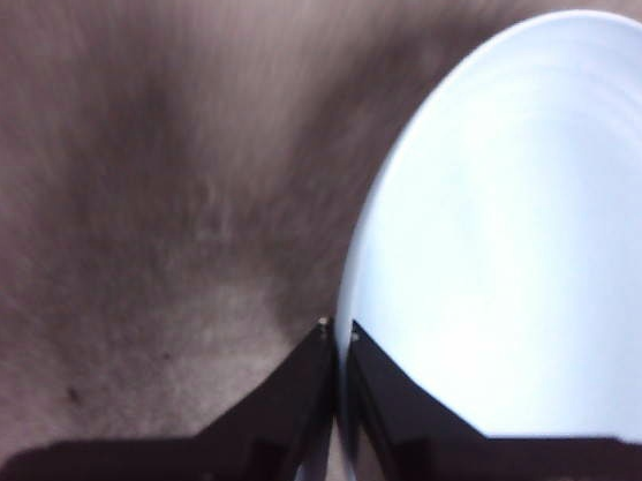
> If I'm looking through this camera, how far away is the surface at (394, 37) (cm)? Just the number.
20.8
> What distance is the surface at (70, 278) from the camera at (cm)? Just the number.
16.9
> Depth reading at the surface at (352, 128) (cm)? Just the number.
20.0
